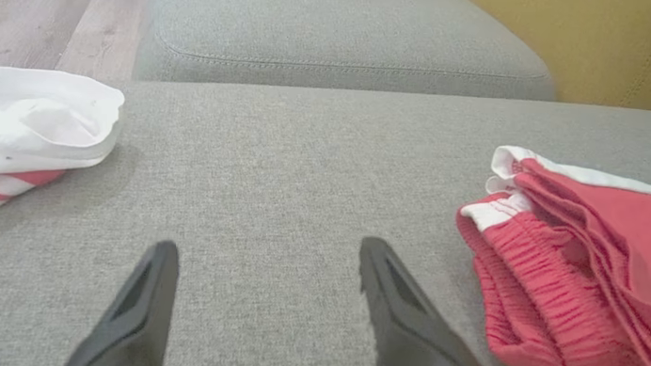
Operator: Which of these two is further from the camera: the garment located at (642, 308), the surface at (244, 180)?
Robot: The surface at (244, 180).
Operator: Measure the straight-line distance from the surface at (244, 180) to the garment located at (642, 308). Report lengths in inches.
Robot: 7.4in.
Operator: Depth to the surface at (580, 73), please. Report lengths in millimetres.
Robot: 692mm.
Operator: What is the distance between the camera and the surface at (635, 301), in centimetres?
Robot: 15.4cm.
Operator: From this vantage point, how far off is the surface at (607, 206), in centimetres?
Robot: 22.3cm.
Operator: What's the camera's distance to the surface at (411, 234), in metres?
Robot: 0.247m.
